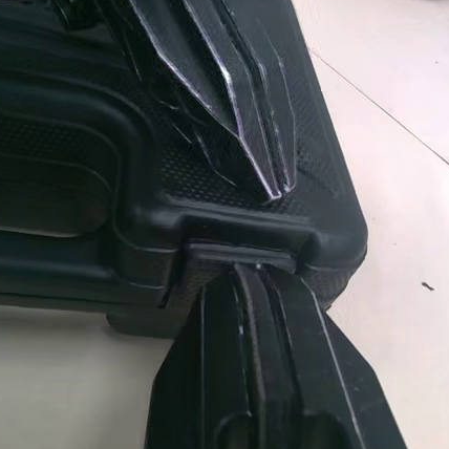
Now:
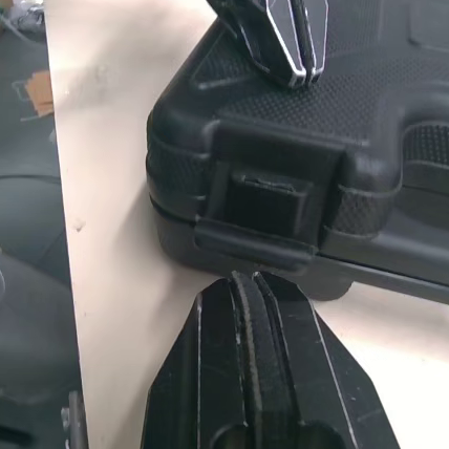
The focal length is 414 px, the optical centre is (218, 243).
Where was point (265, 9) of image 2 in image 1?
moved
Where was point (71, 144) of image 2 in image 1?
out of view
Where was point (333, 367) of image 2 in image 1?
on the gripper
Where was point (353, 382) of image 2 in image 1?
on the gripper
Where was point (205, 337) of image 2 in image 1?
on the gripper
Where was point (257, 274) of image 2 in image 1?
on the gripper
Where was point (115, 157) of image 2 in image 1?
out of view
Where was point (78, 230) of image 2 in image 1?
out of view
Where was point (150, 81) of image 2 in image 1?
out of view
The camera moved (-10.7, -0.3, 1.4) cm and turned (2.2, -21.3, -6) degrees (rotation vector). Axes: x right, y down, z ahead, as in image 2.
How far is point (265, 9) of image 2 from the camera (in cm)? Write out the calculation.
In image 1: it moved, so can't triangulate
Depth by eye ≈ 10.5 cm
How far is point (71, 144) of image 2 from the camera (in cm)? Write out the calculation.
In image 1: out of view, so can't triangulate
Depth by eye ≈ 18.9 cm
